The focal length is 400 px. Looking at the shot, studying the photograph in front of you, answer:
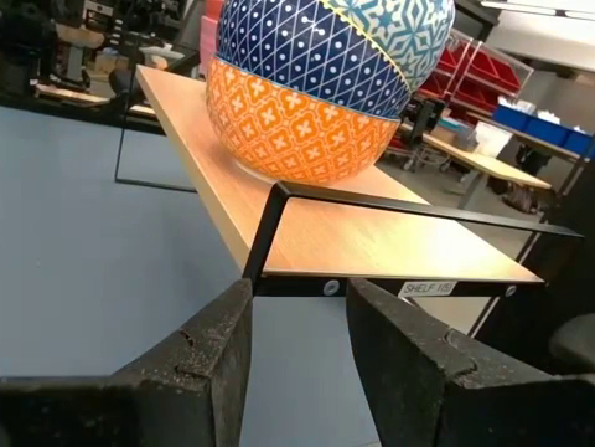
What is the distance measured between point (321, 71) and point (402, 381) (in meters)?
0.160

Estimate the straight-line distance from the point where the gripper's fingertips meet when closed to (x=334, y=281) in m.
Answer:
0.073

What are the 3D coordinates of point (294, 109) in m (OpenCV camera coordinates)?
(-0.002, -0.058, 0.206)

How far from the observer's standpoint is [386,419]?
0.082 meters

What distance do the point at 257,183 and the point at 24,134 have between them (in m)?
0.481

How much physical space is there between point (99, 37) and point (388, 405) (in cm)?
58.0

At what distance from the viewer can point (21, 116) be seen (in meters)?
0.586

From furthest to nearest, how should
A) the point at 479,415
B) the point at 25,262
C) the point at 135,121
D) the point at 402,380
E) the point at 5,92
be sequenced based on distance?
the point at 135,121
the point at 5,92
the point at 25,262
the point at 402,380
the point at 479,415

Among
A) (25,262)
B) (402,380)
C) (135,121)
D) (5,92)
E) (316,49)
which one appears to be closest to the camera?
(402,380)

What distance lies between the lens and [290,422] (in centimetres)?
29.4

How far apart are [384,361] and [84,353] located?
260mm

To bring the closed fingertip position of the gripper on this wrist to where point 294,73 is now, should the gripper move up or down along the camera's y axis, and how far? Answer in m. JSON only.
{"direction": "up", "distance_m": 0.094}

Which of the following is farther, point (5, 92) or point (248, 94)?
point (5, 92)

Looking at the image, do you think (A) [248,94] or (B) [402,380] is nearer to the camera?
(B) [402,380]

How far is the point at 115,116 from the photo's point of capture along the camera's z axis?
68.7 cm

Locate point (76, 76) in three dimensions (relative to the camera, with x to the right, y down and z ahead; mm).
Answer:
(-375, -249, 647)

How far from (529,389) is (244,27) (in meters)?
0.207

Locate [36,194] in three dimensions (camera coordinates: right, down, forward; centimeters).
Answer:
(-28.5, -3.2, 41.3)

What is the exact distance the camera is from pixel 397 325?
77 mm

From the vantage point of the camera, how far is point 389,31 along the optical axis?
19.5cm

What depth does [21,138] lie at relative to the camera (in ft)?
1.692

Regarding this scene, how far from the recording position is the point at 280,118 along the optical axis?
0.211m

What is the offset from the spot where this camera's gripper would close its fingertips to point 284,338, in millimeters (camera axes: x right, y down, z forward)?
(-13, 88, 267)

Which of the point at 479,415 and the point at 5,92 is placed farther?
the point at 5,92

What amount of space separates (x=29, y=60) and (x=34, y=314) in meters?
0.489

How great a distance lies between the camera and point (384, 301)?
0.298 ft

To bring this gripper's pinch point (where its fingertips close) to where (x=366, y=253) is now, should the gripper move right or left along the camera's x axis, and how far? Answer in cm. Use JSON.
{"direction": "right", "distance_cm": 3.4}
